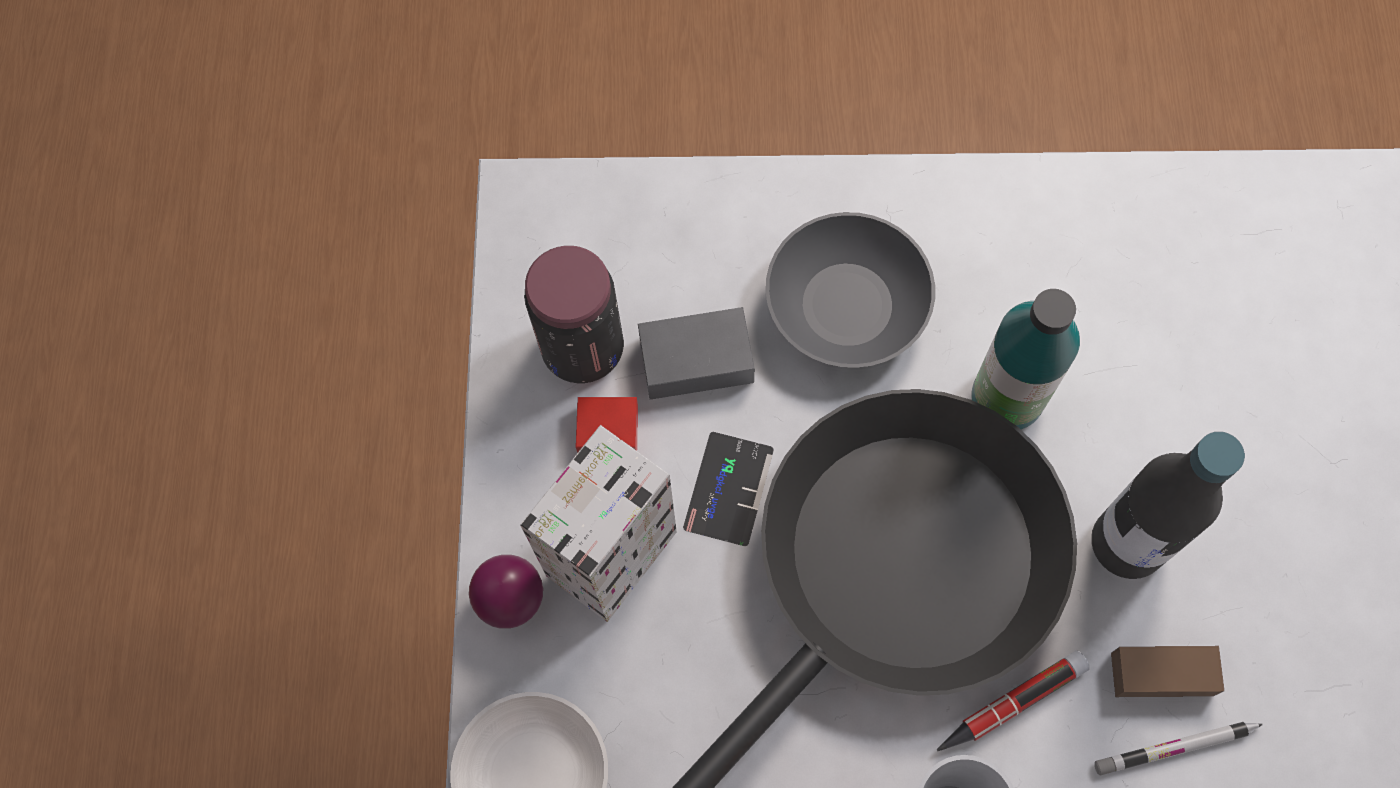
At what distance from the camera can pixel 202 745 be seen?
199.2 cm

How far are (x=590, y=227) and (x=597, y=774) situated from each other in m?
0.46

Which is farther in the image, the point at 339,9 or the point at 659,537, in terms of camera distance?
the point at 339,9

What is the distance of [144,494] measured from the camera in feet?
6.93

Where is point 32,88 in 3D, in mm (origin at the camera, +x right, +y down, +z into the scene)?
(-1056, -483, 2345)

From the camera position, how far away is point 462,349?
2181 mm

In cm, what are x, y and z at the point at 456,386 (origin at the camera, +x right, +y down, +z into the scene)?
(-35.5, -1.1, 216.2)

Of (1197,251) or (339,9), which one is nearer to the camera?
(1197,251)

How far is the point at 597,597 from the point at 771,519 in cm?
15.6

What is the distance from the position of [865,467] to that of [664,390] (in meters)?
0.17

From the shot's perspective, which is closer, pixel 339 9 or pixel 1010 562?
pixel 1010 562

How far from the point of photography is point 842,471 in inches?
46.85

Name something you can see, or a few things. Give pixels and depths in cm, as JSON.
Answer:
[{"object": "pan", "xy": [907, 554], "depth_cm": 116.6}]

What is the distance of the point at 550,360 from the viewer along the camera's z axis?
3.902ft

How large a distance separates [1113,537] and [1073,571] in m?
0.04

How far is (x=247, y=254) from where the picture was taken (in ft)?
7.35

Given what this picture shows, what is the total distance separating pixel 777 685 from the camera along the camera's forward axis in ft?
3.56

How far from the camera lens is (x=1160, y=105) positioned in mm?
2301
